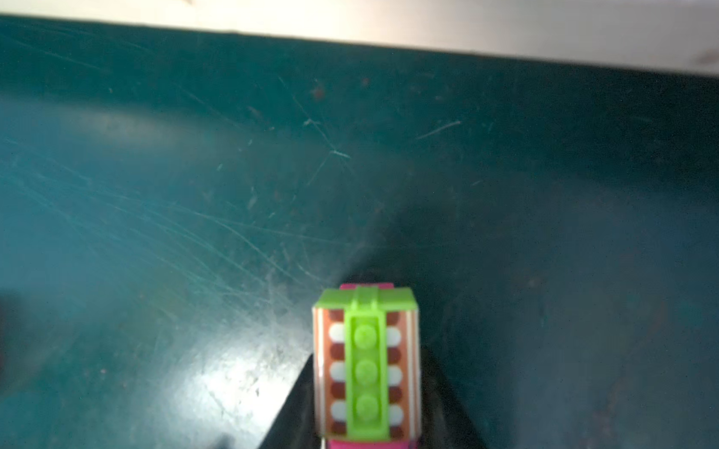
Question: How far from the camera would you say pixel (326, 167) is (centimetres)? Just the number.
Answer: 10.5

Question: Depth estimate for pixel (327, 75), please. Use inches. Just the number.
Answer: 4.1

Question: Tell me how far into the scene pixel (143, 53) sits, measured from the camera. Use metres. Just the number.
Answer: 0.118

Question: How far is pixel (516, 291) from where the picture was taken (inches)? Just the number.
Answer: 3.7

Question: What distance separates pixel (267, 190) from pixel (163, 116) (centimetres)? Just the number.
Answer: 5.5

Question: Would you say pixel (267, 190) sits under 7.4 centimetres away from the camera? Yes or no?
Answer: no

